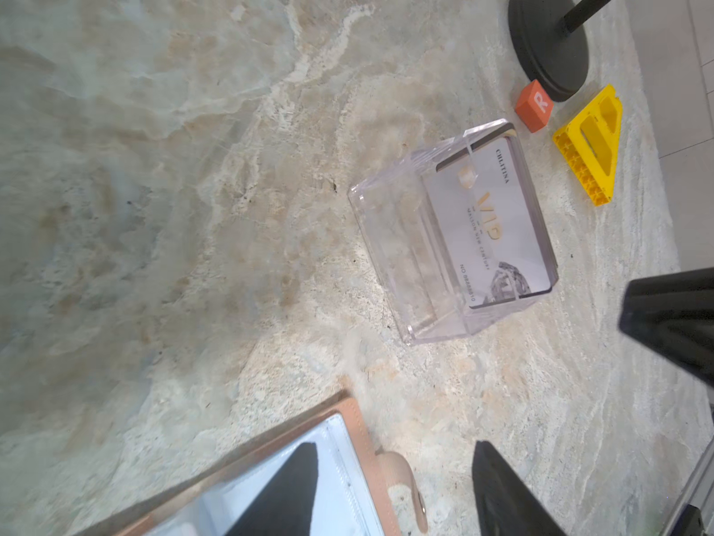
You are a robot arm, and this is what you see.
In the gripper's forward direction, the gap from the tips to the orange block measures 257 millimetres.
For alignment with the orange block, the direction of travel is right.
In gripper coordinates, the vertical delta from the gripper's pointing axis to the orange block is 99 millimetres up.
